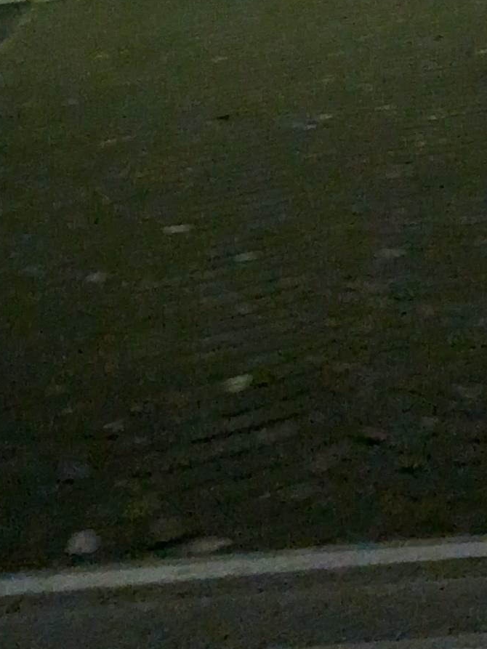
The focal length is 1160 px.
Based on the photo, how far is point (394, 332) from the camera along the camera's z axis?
374 centimetres

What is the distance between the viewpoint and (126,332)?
3.95m

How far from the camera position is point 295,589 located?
2338mm

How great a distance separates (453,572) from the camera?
2.38 metres

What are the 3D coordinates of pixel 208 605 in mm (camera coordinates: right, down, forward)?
(-68, 546, 2271)

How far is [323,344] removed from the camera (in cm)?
372

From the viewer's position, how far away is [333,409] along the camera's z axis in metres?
3.36

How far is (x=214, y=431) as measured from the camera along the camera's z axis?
332 centimetres

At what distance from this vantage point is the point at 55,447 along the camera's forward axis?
10.9ft

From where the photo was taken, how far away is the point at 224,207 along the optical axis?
4.89 meters

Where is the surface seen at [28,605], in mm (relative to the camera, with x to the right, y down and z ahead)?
(-443, 579, 2403)
